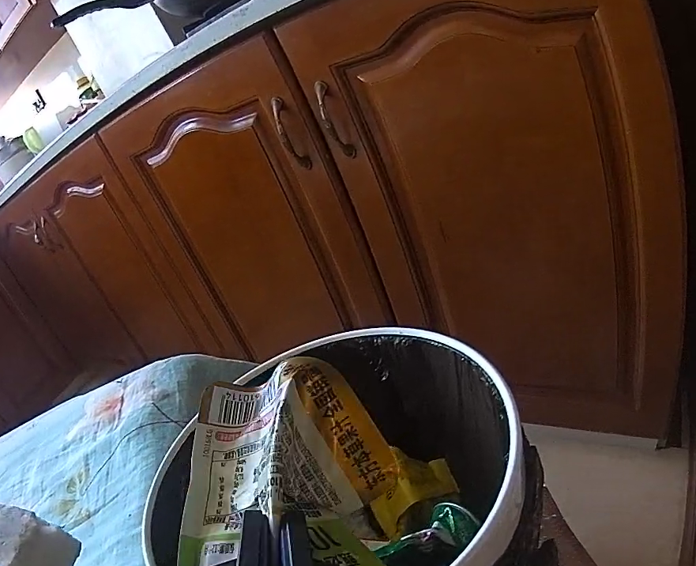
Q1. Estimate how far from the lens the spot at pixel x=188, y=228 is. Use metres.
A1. Roughly 0.883 m.

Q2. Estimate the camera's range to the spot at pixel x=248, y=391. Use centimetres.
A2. Roughly 15.0 cm.

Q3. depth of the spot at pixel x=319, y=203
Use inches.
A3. Roughly 28.3 in.

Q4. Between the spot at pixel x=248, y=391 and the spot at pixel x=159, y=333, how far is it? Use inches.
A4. Roughly 44.0 in.

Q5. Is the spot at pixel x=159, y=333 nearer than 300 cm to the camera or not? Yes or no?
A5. Yes.

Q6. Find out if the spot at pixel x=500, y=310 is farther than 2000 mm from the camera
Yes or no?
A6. No.

